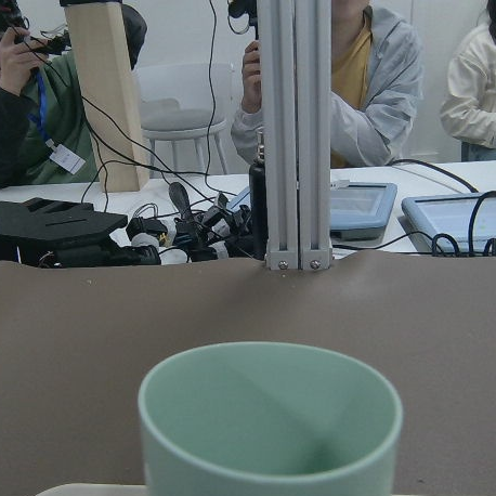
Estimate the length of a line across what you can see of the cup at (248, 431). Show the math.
Physical span ~ 7.5 cm
Edges: (142, 431), (399, 431)
Span in pixels = 399 - 142 = 257 px
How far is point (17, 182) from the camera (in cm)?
136.4
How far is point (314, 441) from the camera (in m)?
0.182
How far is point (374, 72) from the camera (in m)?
1.239
